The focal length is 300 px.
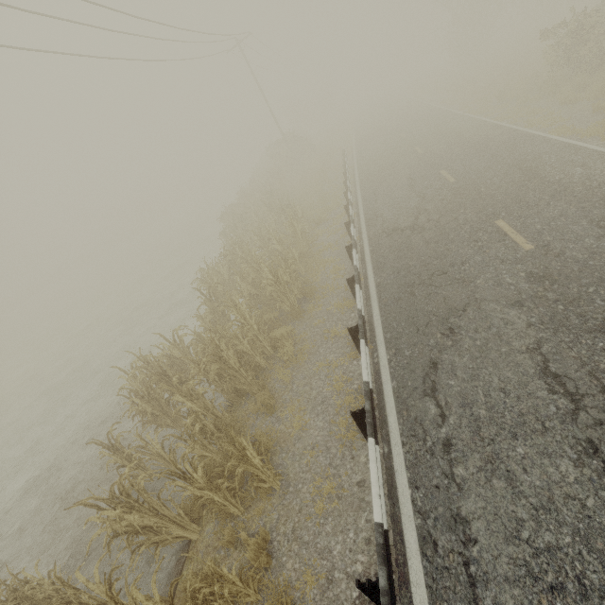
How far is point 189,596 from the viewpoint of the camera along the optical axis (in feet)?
12.6

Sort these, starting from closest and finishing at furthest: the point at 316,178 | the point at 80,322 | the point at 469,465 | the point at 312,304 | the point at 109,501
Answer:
1. the point at 469,465
2. the point at 109,501
3. the point at 312,304
4. the point at 316,178
5. the point at 80,322

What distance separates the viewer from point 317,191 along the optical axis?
19875 millimetres

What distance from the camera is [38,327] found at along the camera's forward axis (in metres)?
31.0

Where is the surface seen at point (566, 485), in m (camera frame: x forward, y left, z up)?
(3.52, -3.07, -2.13)

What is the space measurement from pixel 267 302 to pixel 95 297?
1042 inches

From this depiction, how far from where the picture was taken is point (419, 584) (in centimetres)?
348

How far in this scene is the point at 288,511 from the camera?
4.93 m

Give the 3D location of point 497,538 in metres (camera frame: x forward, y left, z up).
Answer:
(3.45, -2.23, -2.69)

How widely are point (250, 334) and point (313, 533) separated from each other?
4510mm

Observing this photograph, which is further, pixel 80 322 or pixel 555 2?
pixel 555 2

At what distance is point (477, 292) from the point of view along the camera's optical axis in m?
6.49

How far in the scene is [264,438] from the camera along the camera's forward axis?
566 cm

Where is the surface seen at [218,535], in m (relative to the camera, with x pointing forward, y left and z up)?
(5.16, 1.43, -3.97)

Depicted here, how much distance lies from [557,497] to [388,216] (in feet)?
33.0

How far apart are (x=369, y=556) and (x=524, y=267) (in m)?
6.11

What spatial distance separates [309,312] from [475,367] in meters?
5.01

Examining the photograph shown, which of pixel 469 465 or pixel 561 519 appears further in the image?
pixel 469 465

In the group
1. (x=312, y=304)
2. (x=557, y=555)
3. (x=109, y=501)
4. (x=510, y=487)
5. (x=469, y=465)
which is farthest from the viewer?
(x=312, y=304)

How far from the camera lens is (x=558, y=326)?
5.07 meters

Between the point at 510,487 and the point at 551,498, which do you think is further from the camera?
the point at 510,487
